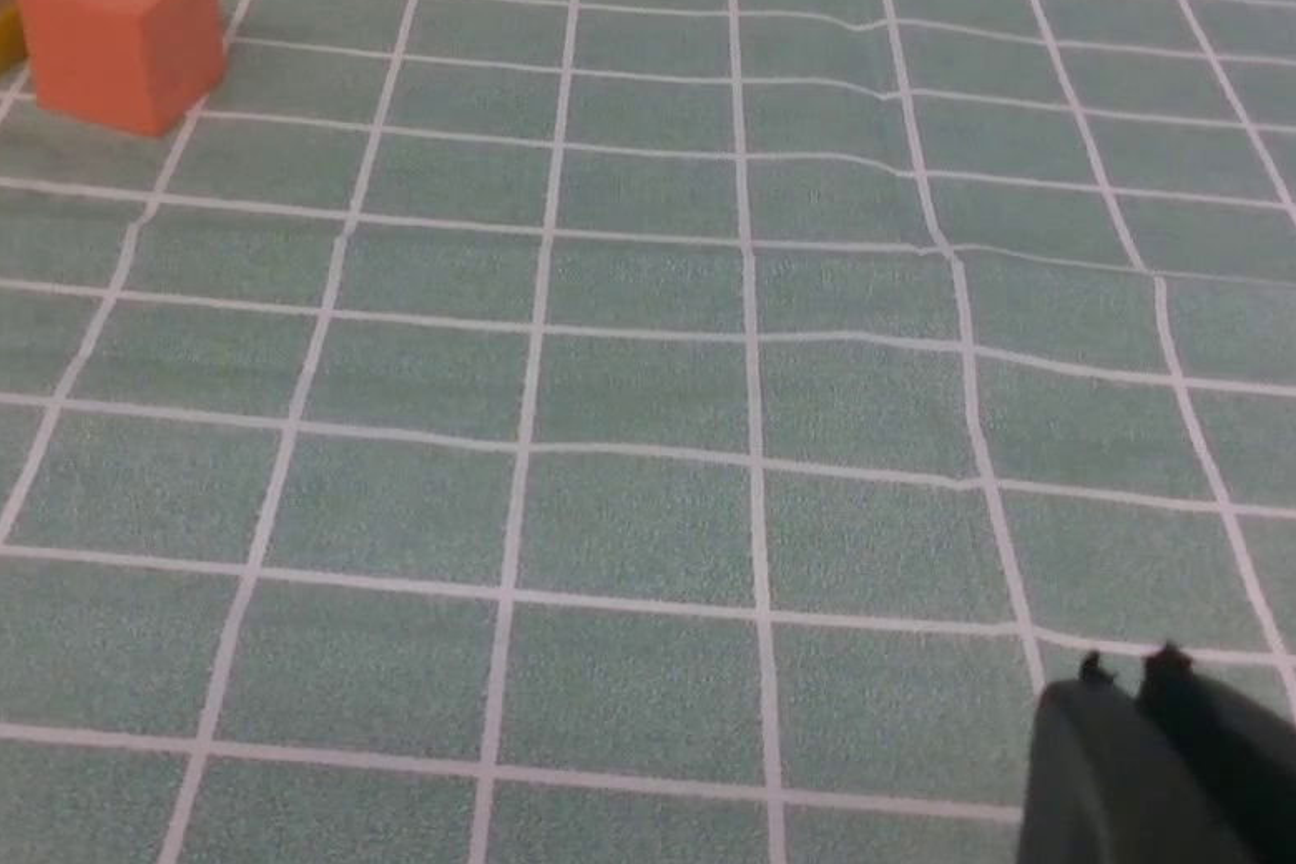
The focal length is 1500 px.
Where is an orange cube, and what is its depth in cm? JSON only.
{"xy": [122, 30], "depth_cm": 37.0}
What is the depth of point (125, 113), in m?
0.385
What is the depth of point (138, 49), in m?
0.372
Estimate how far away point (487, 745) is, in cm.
25.2
